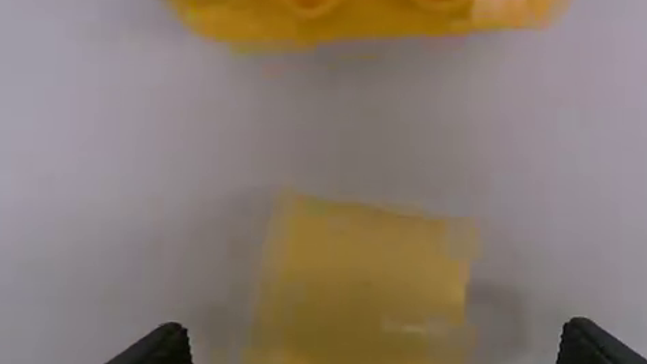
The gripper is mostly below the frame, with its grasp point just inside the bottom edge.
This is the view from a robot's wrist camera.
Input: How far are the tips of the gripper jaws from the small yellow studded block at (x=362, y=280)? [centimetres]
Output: The fingertips are 1.4 cm from the small yellow studded block at (x=362, y=280).
